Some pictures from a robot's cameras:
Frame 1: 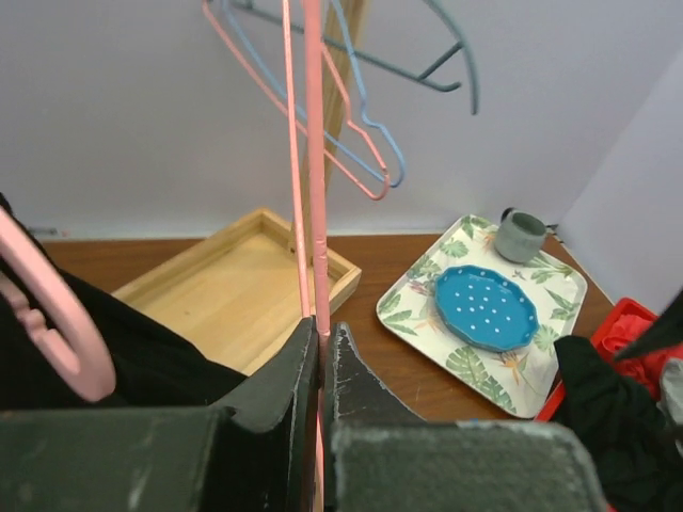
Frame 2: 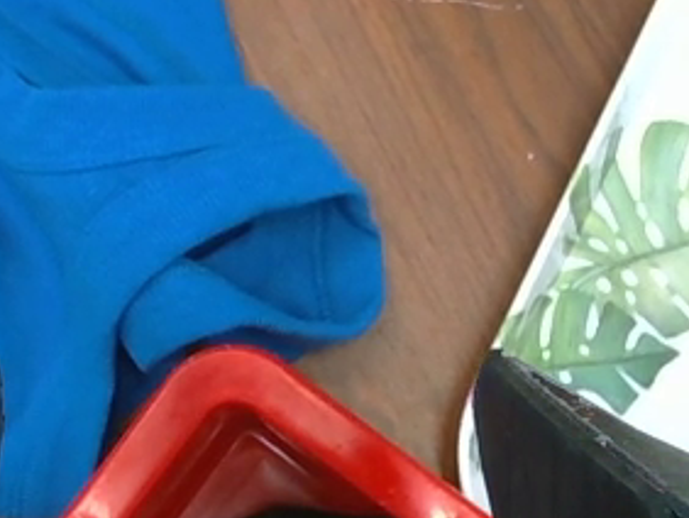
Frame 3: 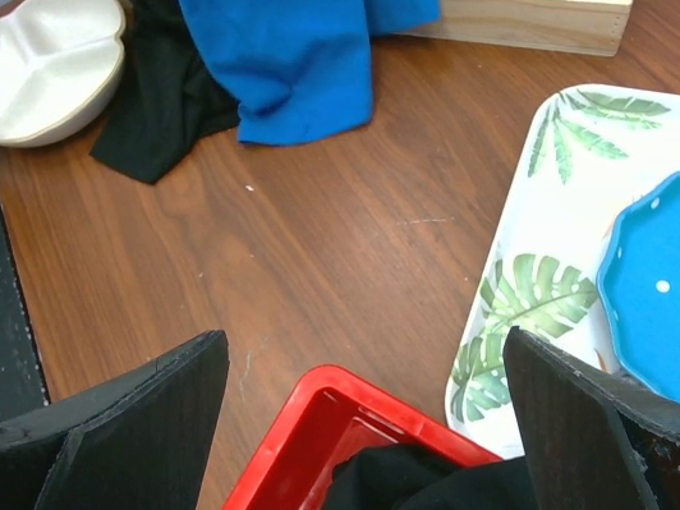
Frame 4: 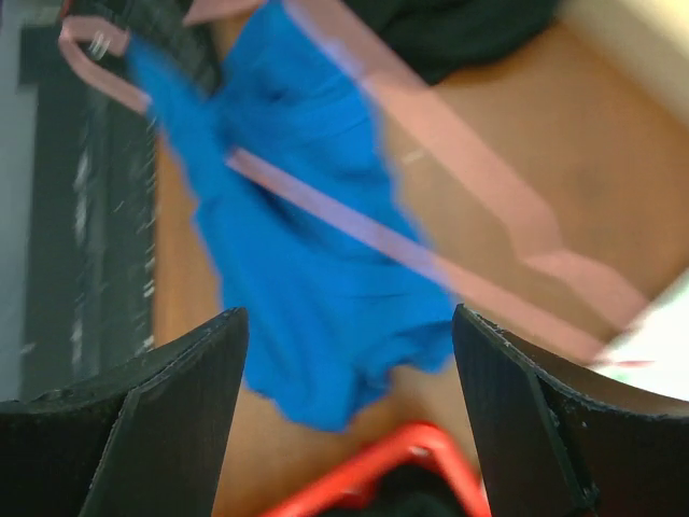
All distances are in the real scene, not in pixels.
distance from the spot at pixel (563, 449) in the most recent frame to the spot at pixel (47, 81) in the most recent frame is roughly 49 centimeters
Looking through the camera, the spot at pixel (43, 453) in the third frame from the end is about 27 centimeters away.
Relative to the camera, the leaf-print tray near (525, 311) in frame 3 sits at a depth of 34 centimeters.
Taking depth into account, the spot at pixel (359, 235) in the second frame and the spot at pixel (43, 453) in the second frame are 12 centimeters apart.
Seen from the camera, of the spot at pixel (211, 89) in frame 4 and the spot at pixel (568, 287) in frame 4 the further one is the spot at pixel (568, 287) in frame 4.
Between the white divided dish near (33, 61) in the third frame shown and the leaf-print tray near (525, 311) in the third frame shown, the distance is 55 centimeters.
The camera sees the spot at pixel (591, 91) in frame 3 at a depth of 39 centimeters.
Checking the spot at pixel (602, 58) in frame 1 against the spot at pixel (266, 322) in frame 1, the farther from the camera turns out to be the spot at pixel (602, 58) in frame 1.
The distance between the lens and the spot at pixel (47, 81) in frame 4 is 38 centimeters.
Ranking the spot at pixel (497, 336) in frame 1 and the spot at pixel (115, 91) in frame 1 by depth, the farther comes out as the spot at pixel (497, 336) in frame 1.
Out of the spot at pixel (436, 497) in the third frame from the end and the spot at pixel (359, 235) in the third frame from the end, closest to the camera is the spot at pixel (436, 497) in the third frame from the end.
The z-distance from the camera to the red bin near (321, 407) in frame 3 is 30 centimeters.
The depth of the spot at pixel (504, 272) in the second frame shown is 32 centimeters.
